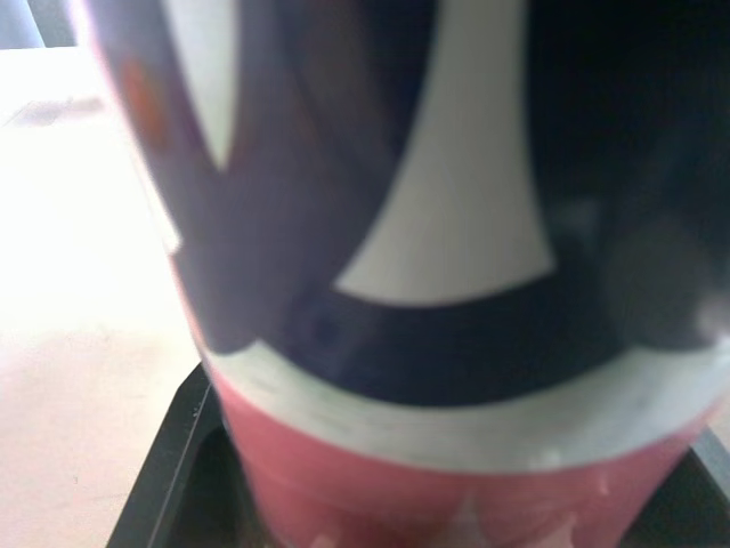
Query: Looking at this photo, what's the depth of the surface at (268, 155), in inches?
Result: 2.6 in
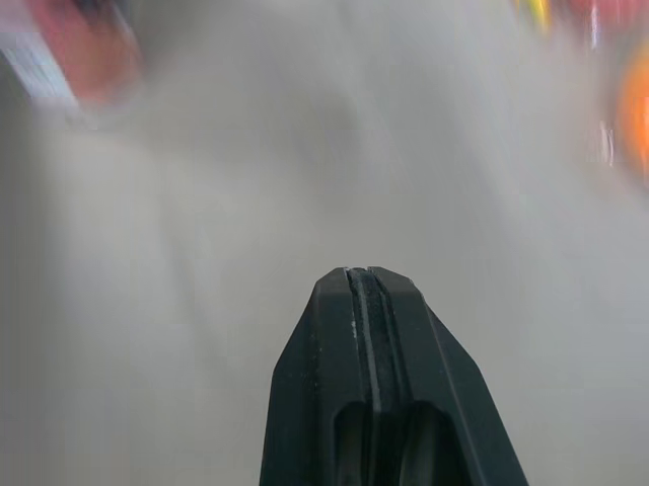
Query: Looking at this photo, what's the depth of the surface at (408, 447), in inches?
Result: 2.4 in
